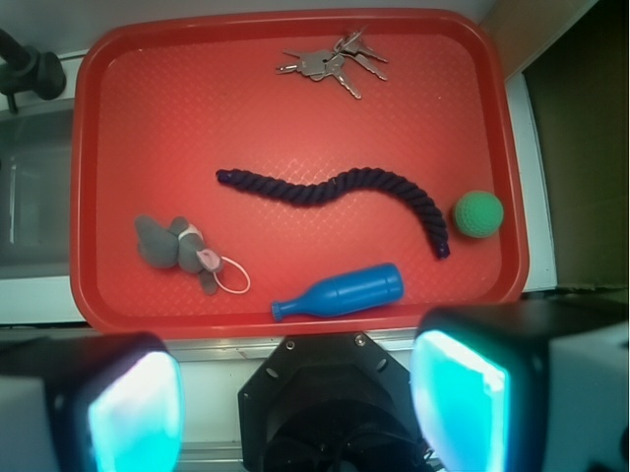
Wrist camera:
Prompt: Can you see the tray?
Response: Yep

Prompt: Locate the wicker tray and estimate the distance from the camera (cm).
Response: Not visible

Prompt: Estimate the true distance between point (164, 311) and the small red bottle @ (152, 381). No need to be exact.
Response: Not found

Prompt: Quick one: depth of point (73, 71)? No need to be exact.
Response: 37 cm

